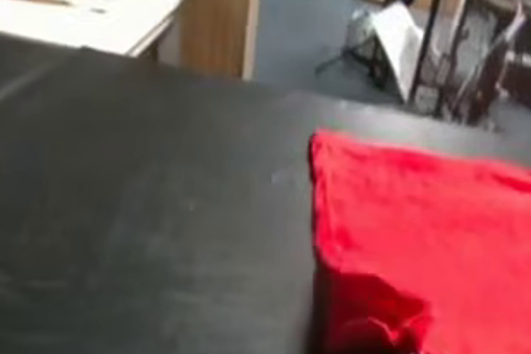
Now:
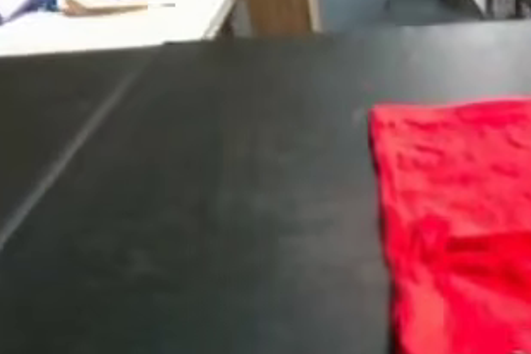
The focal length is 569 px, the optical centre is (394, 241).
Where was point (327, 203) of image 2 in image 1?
[231, 261]
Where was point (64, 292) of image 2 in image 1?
out of view
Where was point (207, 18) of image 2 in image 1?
[136, 35]
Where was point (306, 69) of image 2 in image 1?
[234, 115]
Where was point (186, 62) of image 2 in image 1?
[106, 73]
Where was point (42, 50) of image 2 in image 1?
out of view
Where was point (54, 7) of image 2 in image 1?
out of view
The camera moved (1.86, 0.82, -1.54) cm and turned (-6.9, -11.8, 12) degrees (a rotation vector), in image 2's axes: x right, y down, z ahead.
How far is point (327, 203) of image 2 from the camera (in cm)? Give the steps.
In image 1: (231, 261)
Lens distortion: small
With the camera's turn undone = (231, 261) rotated by (6.9, 11.8, -12) degrees = (352, 213)
Parallax in x = 352 − 327 = 25 px
Pixels from centre = 352 − 394 = -42 px
Depth = (focal length × move right − pixels from centre × move ahead) / parallax = (569 × 1.86 − (-42) × (-1.54)) / 25 = (1058.34 − 64.68) / 25 = 993.66 / 25 = 39.7 cm
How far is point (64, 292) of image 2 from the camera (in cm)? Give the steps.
In image 1: out of view, so can't triangulate
Depth by eye ≈ 34.1 cm
